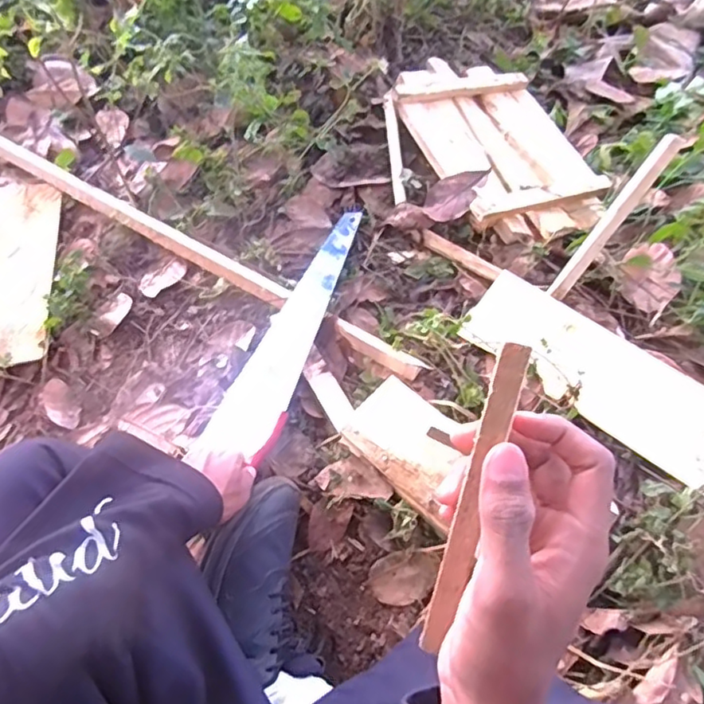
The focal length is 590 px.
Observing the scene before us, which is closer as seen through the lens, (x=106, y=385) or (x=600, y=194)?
(x=106, y=385)

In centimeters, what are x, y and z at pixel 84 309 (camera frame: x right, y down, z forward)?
(-36.2, -5.8, 79.9)

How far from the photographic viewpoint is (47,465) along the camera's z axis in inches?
18.79

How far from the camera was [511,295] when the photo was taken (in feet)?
2.484

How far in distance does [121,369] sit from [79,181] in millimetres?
320

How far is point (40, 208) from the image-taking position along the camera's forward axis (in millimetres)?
877

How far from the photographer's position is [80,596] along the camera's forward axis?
0.404 metres

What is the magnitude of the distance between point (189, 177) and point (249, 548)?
1.958 ft

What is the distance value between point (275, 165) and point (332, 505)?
1.722ft

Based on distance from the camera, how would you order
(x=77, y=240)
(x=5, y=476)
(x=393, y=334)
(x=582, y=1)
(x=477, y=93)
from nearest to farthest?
(x=5, y=476)
(x=393, y=334)
(x=77, y=240)
(x=477, y=93)
(x=582, y=1)

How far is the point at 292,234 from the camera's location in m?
0.840

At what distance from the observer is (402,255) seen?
2.712 feet

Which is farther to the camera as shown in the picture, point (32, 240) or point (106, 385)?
point (32, 240)

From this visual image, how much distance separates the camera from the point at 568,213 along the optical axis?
0.854 meters

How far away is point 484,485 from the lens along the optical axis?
24.8 cm

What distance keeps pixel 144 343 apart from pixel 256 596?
15.04 inches

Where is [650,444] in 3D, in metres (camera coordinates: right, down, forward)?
(0.320, 0.099, 0.633)

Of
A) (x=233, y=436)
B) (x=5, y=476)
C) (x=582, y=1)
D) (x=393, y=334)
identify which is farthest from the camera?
(x=582, y=1)

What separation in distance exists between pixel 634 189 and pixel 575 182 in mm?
196

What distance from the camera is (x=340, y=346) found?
74.9cm

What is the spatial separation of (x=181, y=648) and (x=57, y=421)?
1.319 ft

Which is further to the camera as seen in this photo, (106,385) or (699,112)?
(699,112)

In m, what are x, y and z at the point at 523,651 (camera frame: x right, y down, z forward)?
(0.069, 0.120, 0.237)
